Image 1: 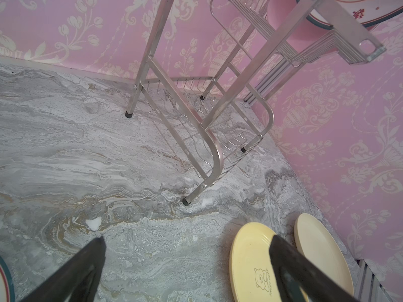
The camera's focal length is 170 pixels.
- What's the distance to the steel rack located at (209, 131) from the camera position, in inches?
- about 10.4 in
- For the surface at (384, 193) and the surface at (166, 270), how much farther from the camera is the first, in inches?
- about 13.6 in
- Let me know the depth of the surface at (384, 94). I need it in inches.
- about 23.3 in
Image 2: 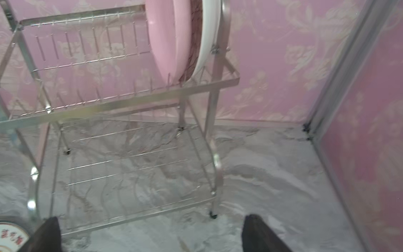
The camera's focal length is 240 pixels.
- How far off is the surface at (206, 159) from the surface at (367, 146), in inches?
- about 13.3 in
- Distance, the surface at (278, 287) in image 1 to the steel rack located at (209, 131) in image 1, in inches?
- about 7.8 in
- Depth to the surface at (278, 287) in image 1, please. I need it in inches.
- about 3.6 in
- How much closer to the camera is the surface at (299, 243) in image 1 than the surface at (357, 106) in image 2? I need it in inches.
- 6.3 in
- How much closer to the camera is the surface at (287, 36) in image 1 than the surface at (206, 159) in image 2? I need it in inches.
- 17.7 in
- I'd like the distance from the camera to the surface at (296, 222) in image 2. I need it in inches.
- about 22.0 in
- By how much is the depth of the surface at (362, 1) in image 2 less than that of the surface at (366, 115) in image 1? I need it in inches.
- 3.5 in
